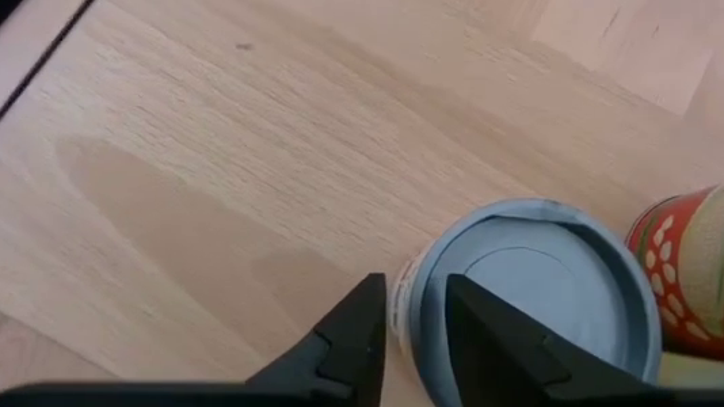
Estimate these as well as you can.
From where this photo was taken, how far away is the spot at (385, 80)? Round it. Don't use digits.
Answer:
eighteen centimetres
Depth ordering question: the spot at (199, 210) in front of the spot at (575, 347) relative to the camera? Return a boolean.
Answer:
false
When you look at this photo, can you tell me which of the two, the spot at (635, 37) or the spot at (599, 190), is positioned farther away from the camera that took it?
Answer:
the spot at (635, 37)
